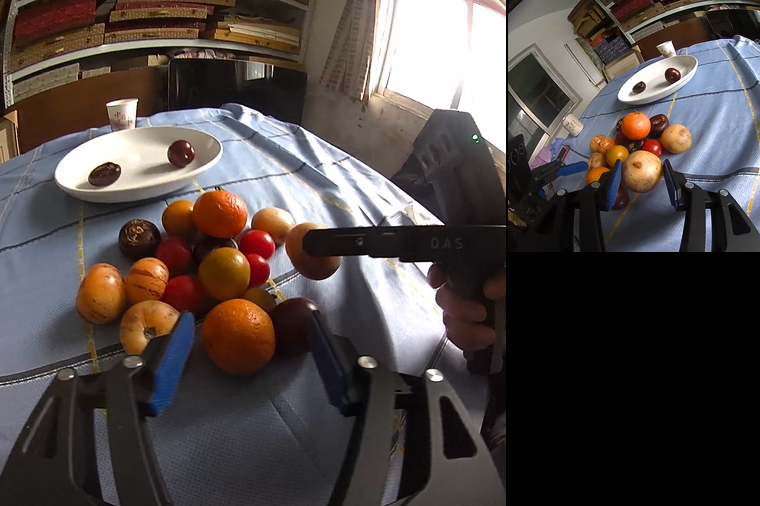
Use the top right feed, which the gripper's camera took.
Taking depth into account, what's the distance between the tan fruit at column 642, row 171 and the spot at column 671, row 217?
6.7 centimeters.
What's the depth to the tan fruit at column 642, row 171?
10.6 centimeters.
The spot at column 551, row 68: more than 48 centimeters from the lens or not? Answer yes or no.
Yes.
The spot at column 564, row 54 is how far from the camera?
121.4 centimeters.
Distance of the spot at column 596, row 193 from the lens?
7.1 centimeters.
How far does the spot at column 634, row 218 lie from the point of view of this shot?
11.9 centimeters.
